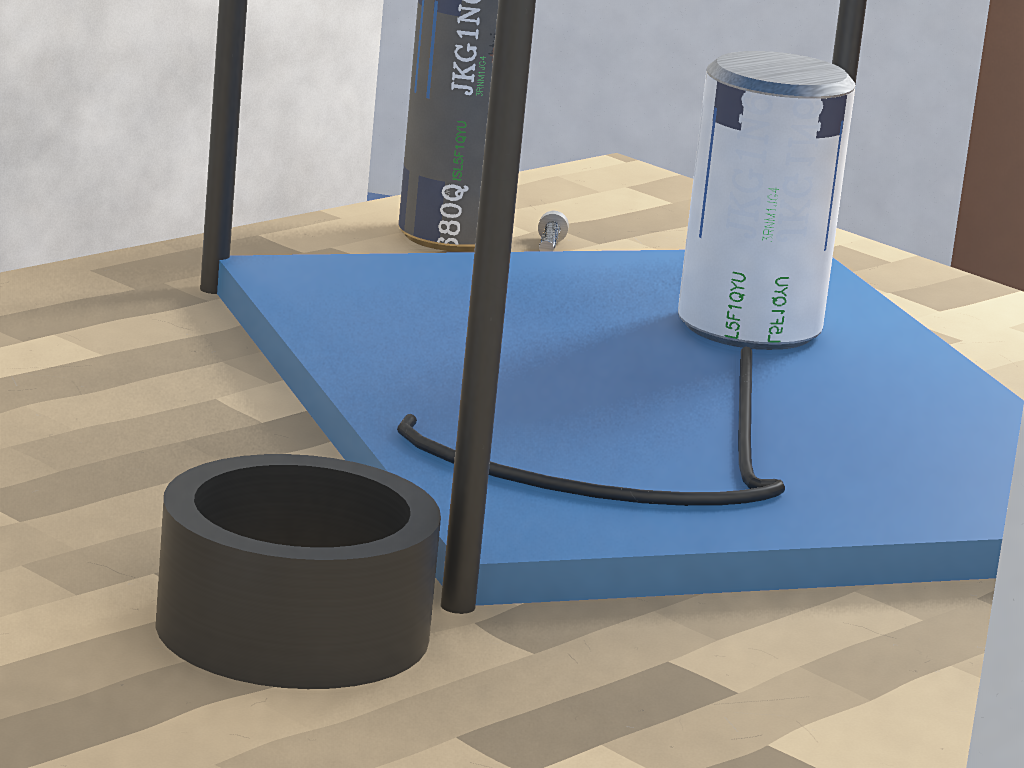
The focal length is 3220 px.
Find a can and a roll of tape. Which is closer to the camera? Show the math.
Can: pixel (765, 199), depth ≈ 140.9 cm
Roll of tape: pixel (294, 590), depth ≈ 108.7 cm
Depths: 108.7 < 140.9
Closer to the camera: roll of tape
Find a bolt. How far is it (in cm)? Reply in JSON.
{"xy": [552, 230], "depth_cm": 159.7}
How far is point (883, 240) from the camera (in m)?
4.24
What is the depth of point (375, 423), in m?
1.30
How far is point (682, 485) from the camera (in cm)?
126.9
